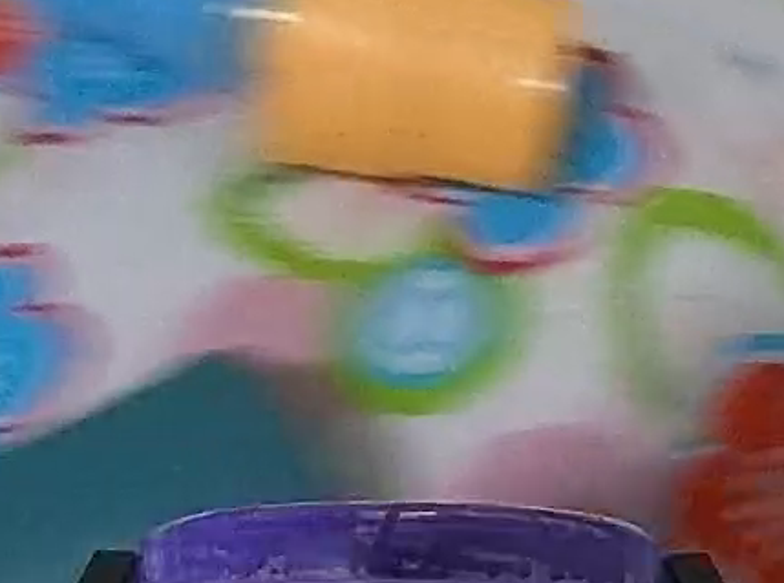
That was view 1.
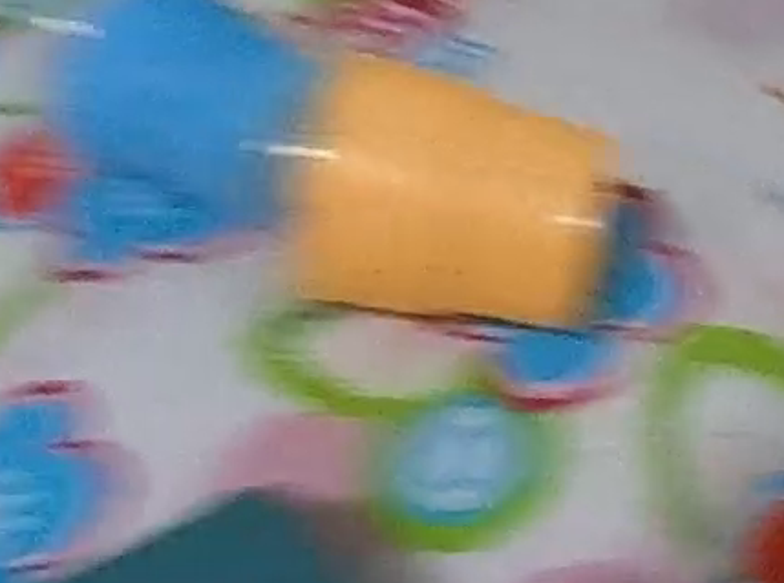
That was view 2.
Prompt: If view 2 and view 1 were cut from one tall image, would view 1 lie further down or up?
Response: down

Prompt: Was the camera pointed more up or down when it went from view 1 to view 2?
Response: up

